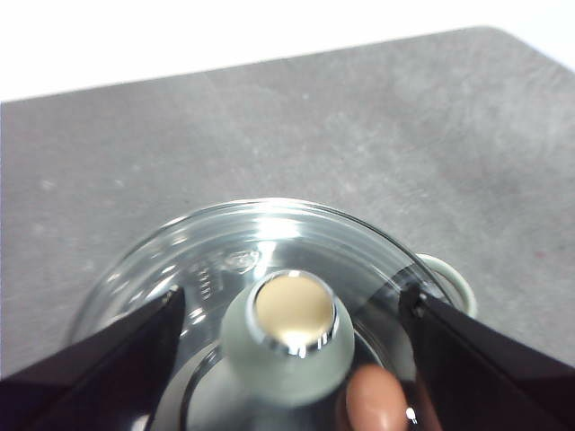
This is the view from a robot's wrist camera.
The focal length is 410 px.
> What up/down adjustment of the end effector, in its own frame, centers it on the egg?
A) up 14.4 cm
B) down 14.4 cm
B)
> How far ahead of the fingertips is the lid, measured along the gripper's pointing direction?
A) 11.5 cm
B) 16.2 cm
B)
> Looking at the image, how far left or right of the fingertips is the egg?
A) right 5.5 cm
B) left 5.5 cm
A)
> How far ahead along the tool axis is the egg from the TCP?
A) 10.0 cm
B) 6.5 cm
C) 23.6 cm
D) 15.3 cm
A)
